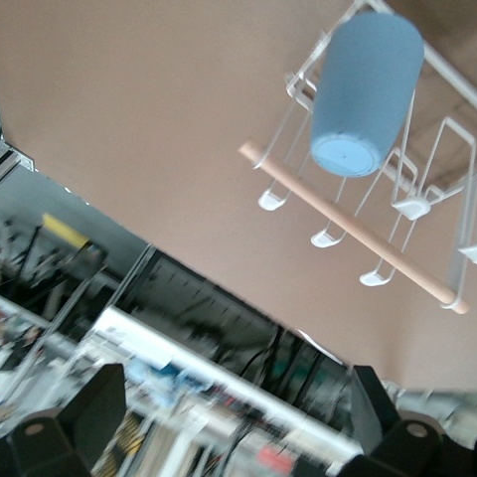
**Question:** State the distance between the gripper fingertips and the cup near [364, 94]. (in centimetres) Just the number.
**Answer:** 20.9

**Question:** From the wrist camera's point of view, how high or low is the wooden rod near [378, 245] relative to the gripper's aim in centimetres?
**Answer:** up 4.5

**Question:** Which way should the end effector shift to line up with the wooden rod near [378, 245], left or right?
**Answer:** right

